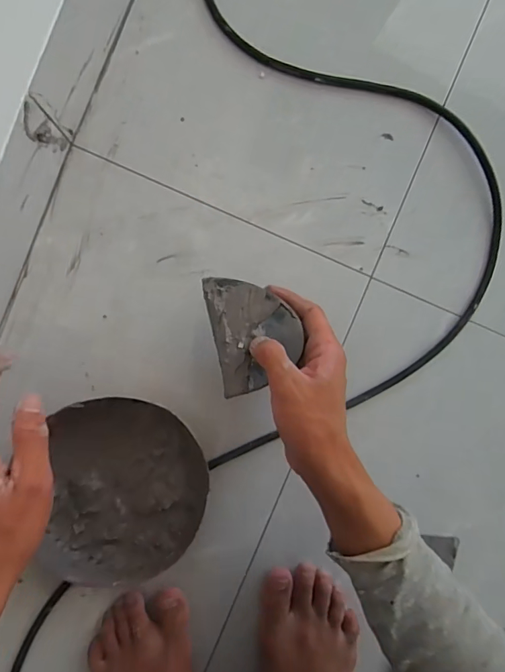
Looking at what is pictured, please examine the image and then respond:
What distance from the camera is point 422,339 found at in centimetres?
44.9

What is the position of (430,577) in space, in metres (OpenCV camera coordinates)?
(0.128, 0.173, 0.317)

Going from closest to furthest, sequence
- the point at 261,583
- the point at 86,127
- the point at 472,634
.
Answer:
the point at 472,634
the point at 86,127
the point at 261,583

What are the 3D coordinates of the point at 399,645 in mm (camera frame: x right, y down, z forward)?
(106, 222, 317)

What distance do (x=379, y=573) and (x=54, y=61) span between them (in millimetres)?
460

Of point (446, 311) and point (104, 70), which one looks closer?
point (104, 70)

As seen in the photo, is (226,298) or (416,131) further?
(416,131)

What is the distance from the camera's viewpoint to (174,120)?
1.361 ft

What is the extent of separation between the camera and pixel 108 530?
1.371 ft

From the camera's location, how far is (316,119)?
42.4 cm

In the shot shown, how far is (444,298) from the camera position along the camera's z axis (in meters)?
0.451

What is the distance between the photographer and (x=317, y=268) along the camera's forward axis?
438mm

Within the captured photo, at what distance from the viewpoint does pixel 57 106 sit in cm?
35.9

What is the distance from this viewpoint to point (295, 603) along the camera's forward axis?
1.455 feet

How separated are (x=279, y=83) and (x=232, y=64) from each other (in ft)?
0.153

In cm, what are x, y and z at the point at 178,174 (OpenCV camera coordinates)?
(-7.0, -15.3, 42.0)

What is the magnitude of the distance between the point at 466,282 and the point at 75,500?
0.442 m

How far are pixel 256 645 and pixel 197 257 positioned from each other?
1.331 feet

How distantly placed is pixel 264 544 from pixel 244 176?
1.212 feet

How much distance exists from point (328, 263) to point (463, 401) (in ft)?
0.715

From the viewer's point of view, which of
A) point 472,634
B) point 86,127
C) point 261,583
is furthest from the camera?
point 261,583

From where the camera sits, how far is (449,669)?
30.9 cm

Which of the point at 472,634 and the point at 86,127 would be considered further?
the point at 86,127
